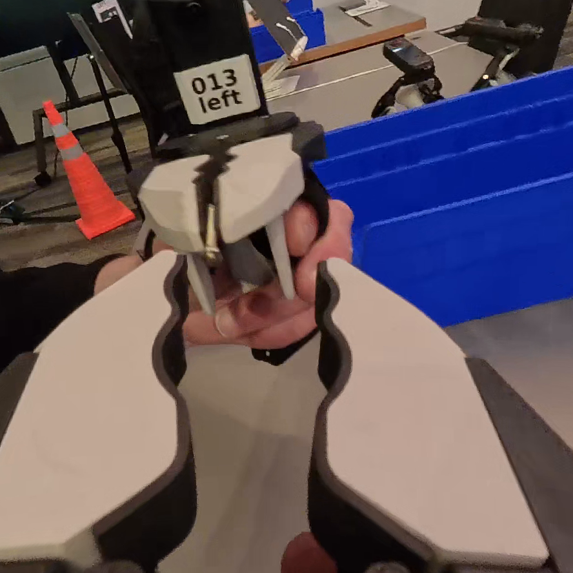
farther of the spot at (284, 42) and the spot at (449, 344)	spot at (284, 42)
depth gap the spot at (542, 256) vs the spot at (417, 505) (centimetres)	28.5
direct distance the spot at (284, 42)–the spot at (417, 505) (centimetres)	152.8
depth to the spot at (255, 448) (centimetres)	32.5
